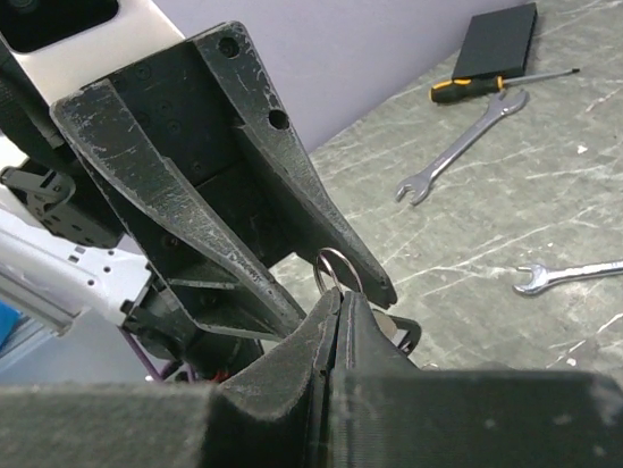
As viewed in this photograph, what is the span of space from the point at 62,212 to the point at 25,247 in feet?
0.631

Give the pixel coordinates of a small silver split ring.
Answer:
[335, 266]

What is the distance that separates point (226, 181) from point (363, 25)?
60.9cm

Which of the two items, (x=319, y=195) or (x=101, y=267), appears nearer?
(x=319, y=195)

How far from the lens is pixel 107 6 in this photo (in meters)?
0.190

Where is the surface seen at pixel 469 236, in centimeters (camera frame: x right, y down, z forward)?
(17.6, 0.3, 53.3)

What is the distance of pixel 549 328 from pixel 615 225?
5.02 inches

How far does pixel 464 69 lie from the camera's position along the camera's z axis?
687 millimetres

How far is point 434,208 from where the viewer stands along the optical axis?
0.587m

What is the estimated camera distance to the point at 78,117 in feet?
0.568

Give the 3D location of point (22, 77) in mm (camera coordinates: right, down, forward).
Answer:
(-128, -70, 234)

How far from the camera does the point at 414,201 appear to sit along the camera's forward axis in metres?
0.607

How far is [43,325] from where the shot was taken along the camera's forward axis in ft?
2.817

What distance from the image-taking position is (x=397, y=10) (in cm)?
73.9

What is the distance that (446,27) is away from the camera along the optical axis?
781 mm

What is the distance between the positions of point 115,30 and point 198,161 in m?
0.056

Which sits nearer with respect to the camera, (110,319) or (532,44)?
(110,319)
